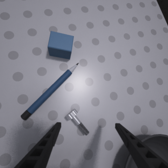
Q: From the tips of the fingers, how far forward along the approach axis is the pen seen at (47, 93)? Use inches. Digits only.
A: 1.2
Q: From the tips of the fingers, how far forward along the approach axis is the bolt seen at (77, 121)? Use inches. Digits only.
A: 0.9
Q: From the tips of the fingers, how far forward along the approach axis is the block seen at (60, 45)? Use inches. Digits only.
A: 1.4
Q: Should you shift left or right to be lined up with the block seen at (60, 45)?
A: left
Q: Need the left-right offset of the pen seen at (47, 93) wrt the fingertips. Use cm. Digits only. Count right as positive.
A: -6.2
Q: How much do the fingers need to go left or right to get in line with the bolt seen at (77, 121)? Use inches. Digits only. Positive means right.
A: -0.6
